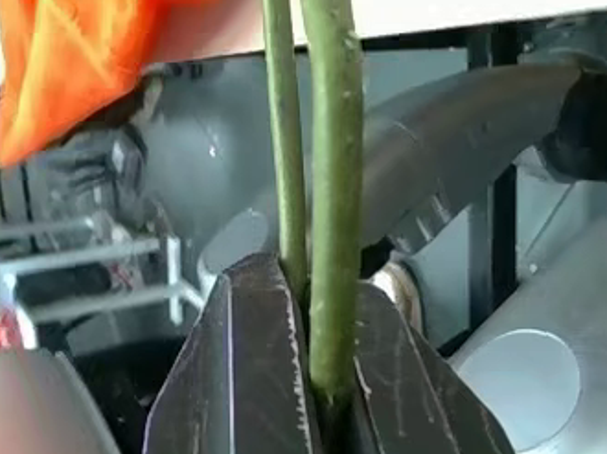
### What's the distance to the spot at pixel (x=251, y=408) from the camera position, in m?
0.061 m

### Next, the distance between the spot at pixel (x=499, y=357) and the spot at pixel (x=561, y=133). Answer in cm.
33.4 cm

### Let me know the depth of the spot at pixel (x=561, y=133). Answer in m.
0.603 m

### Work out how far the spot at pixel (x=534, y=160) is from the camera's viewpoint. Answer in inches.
25.0 in

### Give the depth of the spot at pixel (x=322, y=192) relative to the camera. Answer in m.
0.066 m

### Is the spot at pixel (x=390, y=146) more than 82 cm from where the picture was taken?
nope

